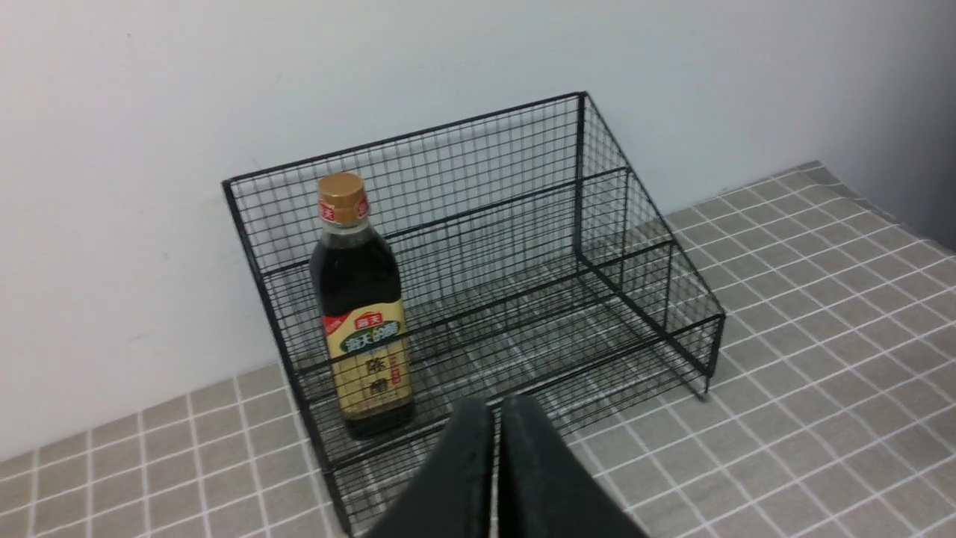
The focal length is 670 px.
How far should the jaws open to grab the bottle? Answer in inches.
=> about 2.4 inches
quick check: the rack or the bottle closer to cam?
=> the bottle
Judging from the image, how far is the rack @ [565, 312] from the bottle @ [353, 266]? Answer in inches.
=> about 11.7 inches
